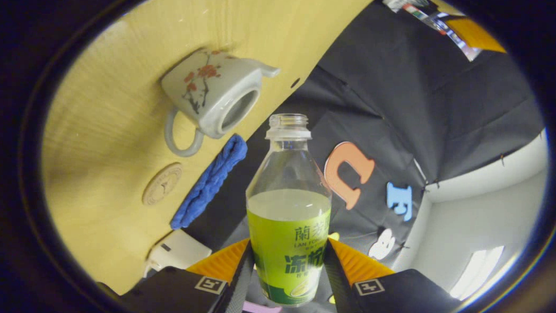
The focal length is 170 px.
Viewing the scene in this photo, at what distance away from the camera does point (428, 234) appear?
51.04 inches

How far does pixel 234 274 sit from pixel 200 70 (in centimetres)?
14.5

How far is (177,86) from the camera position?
8.9 cm

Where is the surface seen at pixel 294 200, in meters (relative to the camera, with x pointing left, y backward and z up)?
(-0.010, -0.099, -0.030)

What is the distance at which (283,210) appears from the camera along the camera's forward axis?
9.6 cm

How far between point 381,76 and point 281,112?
0.56m

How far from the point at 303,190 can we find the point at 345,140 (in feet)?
2.67

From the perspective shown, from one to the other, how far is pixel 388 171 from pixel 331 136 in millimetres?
499

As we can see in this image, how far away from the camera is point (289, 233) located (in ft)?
0.31

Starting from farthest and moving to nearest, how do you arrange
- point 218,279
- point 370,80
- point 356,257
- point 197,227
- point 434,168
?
point 434,168 > point 370,80 > point 197,227 > point 356,257 > point 218,279

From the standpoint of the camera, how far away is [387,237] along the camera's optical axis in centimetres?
85.9

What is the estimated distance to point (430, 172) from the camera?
0.98 meters

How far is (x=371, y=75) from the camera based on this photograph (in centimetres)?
69.8

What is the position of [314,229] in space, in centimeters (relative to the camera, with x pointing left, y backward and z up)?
(-2.2, -9.6, -5.2)

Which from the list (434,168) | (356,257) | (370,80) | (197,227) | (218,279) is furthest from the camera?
(434,168)

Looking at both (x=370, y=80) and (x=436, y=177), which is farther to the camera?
(x=436, y=177)

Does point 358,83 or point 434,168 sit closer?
point 358,83

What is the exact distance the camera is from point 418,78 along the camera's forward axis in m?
0.51

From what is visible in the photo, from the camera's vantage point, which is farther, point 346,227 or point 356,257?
point 346,227

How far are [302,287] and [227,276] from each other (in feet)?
0.23

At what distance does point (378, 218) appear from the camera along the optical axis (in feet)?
2.78

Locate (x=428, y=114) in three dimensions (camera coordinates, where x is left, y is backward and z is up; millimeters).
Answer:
(-810, -626, 285)

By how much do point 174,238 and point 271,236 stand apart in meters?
0.53
